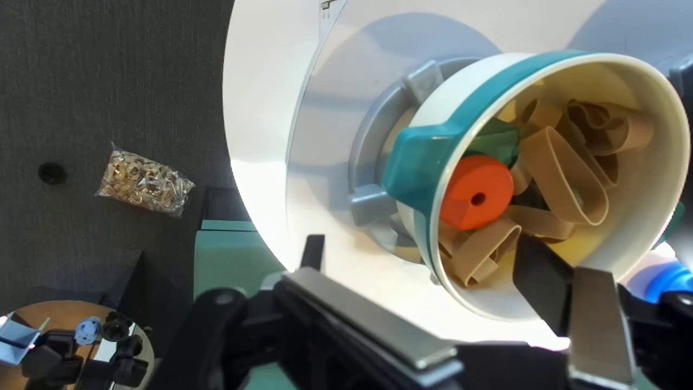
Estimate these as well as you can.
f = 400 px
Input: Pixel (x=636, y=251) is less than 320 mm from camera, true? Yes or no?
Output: yes
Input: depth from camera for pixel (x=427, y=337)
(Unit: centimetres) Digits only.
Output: 8.3
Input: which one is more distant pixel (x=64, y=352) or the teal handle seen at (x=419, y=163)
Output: pixel (x=64, y=352)
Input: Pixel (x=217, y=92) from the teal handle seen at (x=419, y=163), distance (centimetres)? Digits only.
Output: 127.6
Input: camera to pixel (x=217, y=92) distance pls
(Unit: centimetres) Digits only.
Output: 129.6
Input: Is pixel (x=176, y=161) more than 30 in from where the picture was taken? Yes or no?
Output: yes
